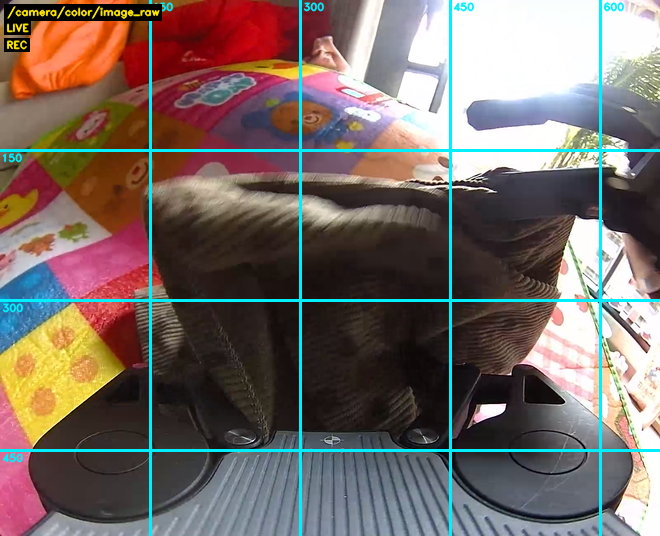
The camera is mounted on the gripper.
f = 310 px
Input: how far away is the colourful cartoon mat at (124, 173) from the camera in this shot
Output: 36.1 cm
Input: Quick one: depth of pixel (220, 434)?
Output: 6.3 cm
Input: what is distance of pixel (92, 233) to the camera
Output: 30.6 cm
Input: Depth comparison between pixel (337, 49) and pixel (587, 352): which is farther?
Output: pixel (337, 49)
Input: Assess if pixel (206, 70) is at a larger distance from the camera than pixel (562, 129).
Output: nope
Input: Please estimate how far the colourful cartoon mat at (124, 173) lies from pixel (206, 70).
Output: 30.0 cm
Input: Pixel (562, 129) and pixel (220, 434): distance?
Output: 212.9 cm
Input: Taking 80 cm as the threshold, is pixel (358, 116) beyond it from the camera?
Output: nope
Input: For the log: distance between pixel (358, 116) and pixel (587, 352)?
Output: 45.9 cm
